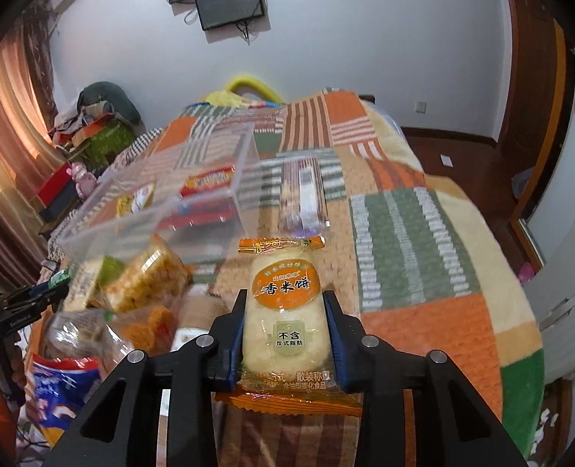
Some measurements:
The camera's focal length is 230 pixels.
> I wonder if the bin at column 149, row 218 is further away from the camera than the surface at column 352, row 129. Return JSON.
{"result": false}
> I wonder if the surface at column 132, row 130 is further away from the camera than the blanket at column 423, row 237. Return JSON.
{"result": true}
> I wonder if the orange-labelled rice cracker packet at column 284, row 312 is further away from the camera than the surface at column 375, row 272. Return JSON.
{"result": false}
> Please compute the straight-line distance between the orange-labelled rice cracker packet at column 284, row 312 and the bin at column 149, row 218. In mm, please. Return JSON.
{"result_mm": 148}
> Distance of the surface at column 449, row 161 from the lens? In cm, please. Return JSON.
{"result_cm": 128}
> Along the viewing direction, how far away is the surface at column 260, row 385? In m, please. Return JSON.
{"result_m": 0.07}
